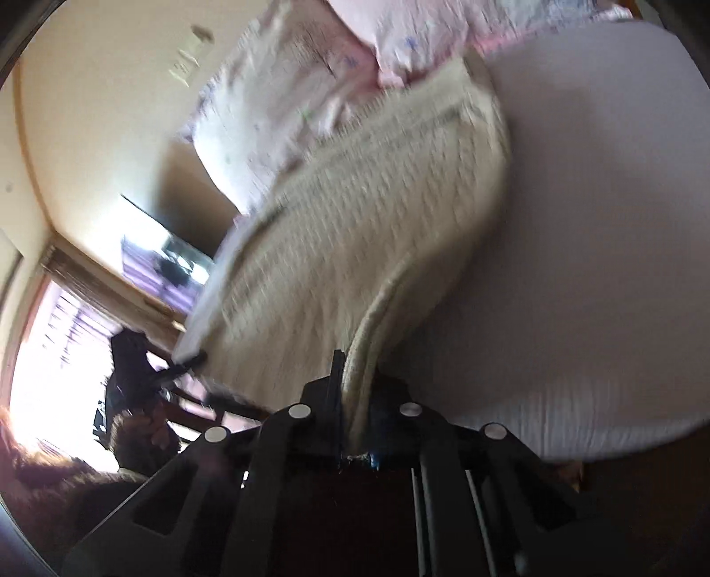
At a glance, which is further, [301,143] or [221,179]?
[221,179]

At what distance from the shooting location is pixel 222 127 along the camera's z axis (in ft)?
1.577

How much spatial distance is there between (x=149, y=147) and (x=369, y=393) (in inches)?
44.41

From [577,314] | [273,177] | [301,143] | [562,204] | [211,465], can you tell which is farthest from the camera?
[273,177]

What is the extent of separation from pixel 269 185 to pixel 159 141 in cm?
58.6

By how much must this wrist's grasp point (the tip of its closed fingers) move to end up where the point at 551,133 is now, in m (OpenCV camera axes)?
(0.146, -0.152, 0.010)

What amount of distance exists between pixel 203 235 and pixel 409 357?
49.52 inches

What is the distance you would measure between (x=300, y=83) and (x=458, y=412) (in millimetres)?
527

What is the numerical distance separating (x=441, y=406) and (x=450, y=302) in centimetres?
6.0

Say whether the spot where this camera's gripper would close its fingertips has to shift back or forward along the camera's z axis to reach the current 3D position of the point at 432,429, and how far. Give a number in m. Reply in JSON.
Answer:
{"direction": "back", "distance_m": 0.059}

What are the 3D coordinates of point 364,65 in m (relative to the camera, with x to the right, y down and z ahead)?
(0.018, -0.391, 0.362)

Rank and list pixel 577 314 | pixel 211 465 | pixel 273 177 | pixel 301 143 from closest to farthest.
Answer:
pixel 211 465 → pixel 577 314 → pixel 301 143 → pixel 273 177

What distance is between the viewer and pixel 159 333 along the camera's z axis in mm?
2256

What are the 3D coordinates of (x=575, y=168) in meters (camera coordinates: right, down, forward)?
(0.139, -0.075, 0.117)

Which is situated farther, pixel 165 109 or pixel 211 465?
pixel 165 109

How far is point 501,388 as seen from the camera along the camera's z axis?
10.9 cm

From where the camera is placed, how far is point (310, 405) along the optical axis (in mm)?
86

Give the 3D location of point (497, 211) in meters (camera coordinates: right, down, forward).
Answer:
(0.089, -0.047, 0.148)

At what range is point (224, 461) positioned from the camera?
0.061 metres

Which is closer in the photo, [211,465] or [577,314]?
[211,465]

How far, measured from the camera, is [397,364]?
0.159 m

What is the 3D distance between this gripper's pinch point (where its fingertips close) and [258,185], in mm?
575

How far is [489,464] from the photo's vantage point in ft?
0.190

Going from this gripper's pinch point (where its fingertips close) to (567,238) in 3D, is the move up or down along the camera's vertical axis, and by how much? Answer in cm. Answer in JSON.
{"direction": "up", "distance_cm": 6.3}

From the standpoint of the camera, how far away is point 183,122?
0.622 m

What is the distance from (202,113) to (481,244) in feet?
2.264

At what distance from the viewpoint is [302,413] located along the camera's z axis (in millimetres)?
79
